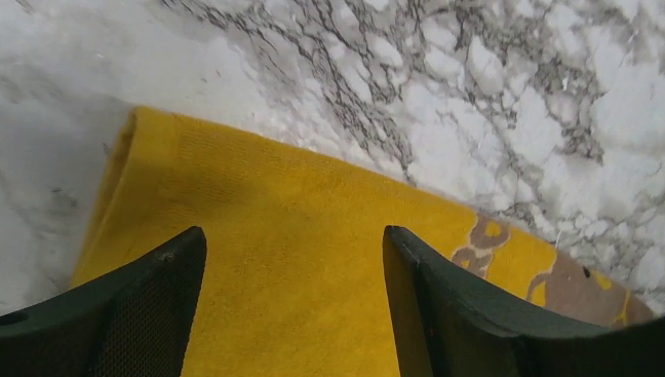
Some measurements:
the surface at <180, 17> distance from viewpoint (m) = 0.164
depth at the surface at <553, 266> (m) = 0.331
the surface at <259, 269> distance from viewpoint (m) = 0.201
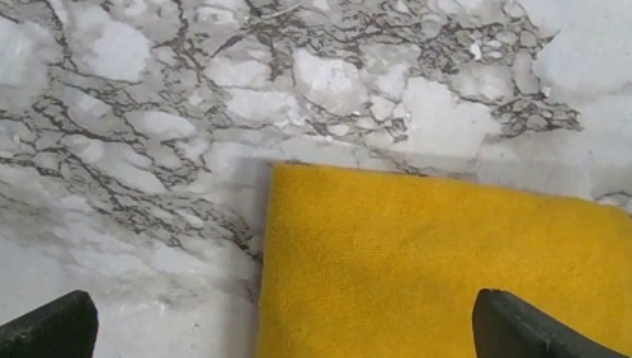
the surface at <507, 185> distance from viewpoint (m) = 0.349
depth at the surface at <462, 316> (m) = 0.306
the surface at <403, 95> distance from viewpoint (m) = 0.307
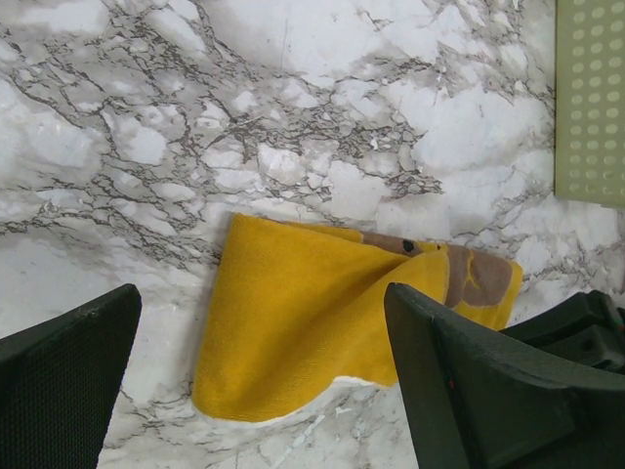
the surface at <24, 341> distance from viewpoint (m) = 0.088
depth at the surface at <38, 65> (m) = 0.203
the surface at <498, 257> distance from viewpoint (m) = 0.431
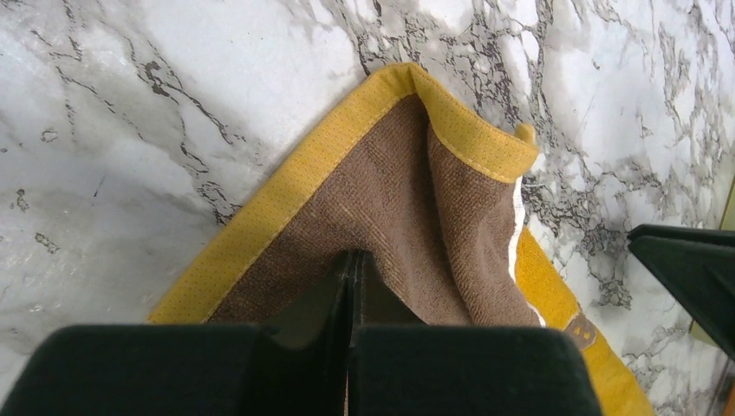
the surface at <445, 32> distance from viewpoint (m) = 0.156
depth at the surface at <605, 392> (m) = 0.284
the surface at <32, 68> distance from viewpoint (m) = 0.092
